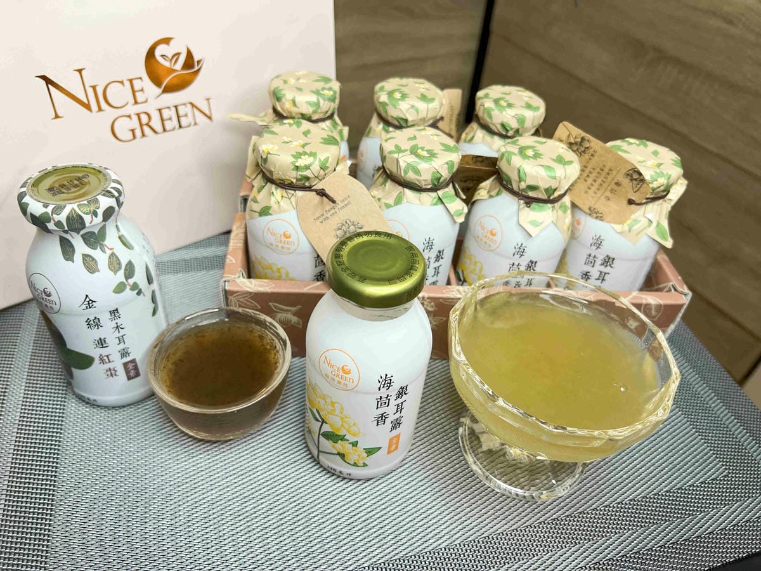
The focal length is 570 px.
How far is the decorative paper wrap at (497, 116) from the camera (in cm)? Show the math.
Endpoints: (461, 135), (539, 134)
Actual span ≈ 5.1 cm
Span in the image = √((539 - 461)² + (135 - 134)²) = 78 px
Depth = focal length × actual span / span in the image = 570 × 5.1 / 78 = 37.3 cm
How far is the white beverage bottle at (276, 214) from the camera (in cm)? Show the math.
Endpoints: (298, 119), (294, 280)
Actual span ≈ 9.5 cm
Span in the image = √((298 - 294)² + (280 - 119)²) = 161 px
Depth = focal length × actual span / span in the image = 570 × 9.5 / 161 = 33.6 cm
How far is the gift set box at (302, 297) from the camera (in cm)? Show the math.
Endpoints: (222, 273), (683, 315)
Actual span ≈ 32.6 cm
Span in the image = √((683 - 222)² + (315 - 273)²) = 463 px
Depth = focal length × actual span / span in the image = 570 × 32.6 / 463 = 40.1 cm
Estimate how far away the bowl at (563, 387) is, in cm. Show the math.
Endpoints: (449, 371), (680, 372)
Actual span ≈ 11.9 cm
Span in the image = √((680 - 449)² + (372 - 371)²) = 231 px
Depth = focal length × actual span / span in the image = 570 × 11.9 / 231 = 29.4 cm
